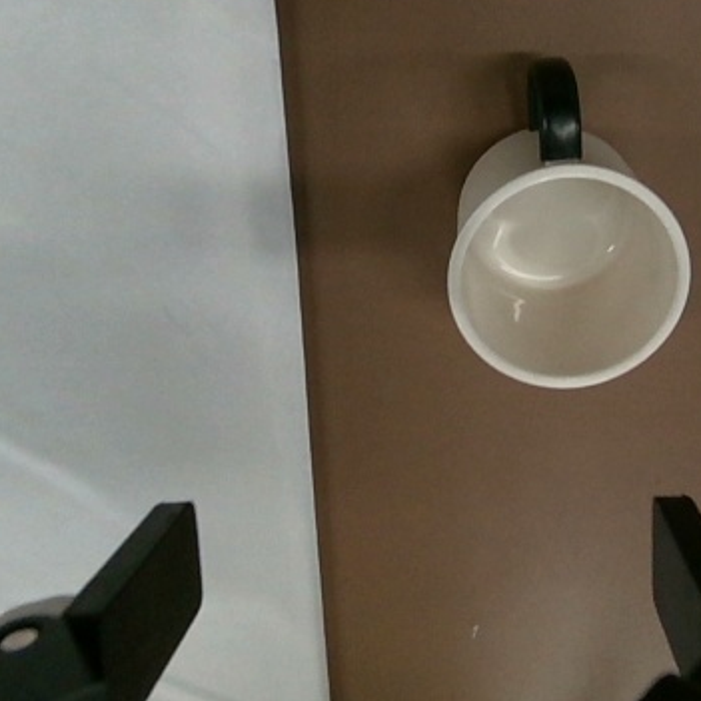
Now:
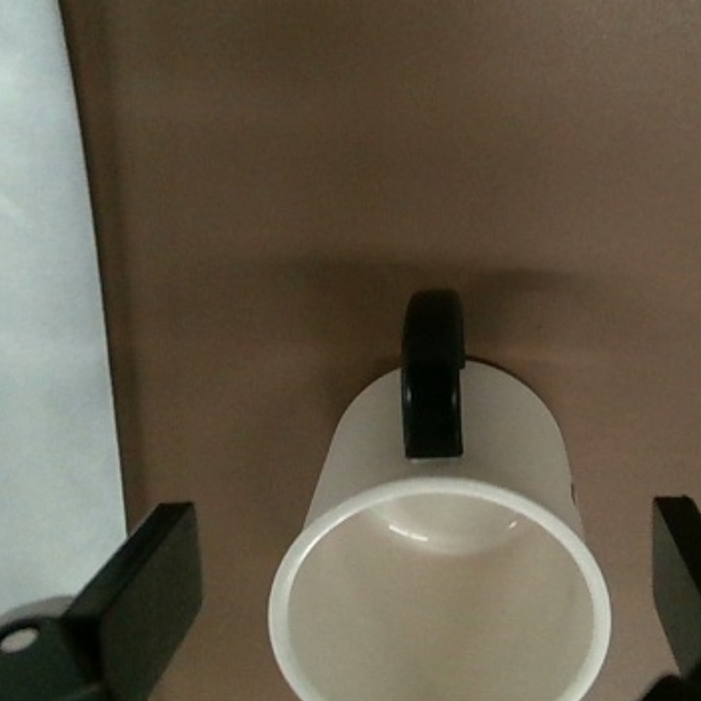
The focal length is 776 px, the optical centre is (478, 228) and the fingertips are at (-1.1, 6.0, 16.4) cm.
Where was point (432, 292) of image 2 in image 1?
[547, 60]
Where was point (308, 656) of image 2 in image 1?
[474, 318]
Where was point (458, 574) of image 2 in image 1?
[560, 297]
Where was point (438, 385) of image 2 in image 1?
[564, 109]
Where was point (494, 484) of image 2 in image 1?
[609, 170]
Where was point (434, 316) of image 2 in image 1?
[555, 71]
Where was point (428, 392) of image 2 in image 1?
[558, 111]
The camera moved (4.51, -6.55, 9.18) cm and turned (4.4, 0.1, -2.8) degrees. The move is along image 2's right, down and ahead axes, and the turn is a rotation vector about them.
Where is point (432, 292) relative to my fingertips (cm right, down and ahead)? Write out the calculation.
Same point in image 1: (547, 60)
Lens distortion: small
Corrected for the turn = (547, 60) rotated by (-4.4, -0.1, 2.8) degrees = (551, 125)
Disparity in y = 125 − 292 = -167 px
Pixels from centre = 125 − 228 = -103 px
Depth = (focal length × move down − pixels from centre × move ahead) ÷ disparity = (776 × (-6.55) − (-103) × 9.18) ÷ (-167) = (-5082.8 − (-945.54)) ÷ (-167) = -4137.26 ÷ (-167) = 24.8 cm
Right of the camera = (x − centre x) × depth ÷ focal length = (432 − 478) × 24.8 ÷ 776 = -1.5 cm
Down from the camera = (y − centre y) × depth ÷ focal length = (292 − 228) × 24.8 ÷ 776 = 2.0 cm
Offset = (right, down, depth) − fingertips = (-1.5, 2.0, 24.8) − (-1.1, 6.0, 16.4) = (-0.4, -4.0, 8.4) cm
Between the fingers? no
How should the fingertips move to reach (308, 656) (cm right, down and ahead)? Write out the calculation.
Same point in image 1: (474, 318)
Lens distortion: small
Corrected for the turn = (474, 318) rotated by (-4.4, -0.1, 2.8) degrees = (467, 379)
Disparity in y = 379 − 656 = -277 px
Pixels from centre = 379 − 228 = 151 px
Depth = (focal length × move down − pixels from centre × move ahead) ÷ disparity = (776 × (-6.55) − 151 × 9.18) ÷ (-277) = (-5082.8 − 1386.18) ÷ (-277) = -6468.98 ÷ (-277) = 23.4 cm
Right of the camera = (x − centre x) × depth ÷ focal length = (308 − 478) × 23.4 ÷ 776 = -5.1 cm
Down from the camera = (y − centre y) × depth ÷ focal length = (656 − 228) × 23.4 ÷ 776 = 12.9 cm
Offset = (right, down, depth) − fingertips = (-5.1, 12.9, 23.4) − (-1.1, 6.0, 16.4) = (-4.0, 6.9, 7.0) cm
Between the fingers? no
